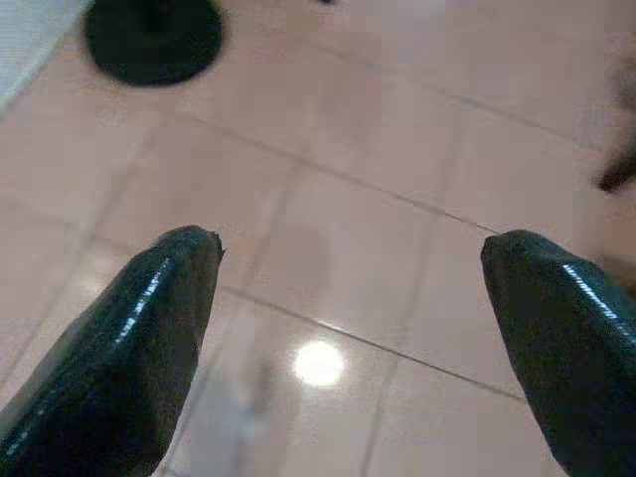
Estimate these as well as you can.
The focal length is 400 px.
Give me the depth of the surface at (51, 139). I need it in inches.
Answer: 32.5 inches
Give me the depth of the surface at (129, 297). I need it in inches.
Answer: 2.5 inches
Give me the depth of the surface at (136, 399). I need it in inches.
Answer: 2.4 inches
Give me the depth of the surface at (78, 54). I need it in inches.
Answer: 34.0 inches
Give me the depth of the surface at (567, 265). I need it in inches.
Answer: 2.8 inches
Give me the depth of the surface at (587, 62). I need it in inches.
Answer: 40.9 inches
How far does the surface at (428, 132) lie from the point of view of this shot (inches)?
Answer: 35.3 inches
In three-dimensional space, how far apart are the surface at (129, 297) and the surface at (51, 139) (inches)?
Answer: 37.2 inches
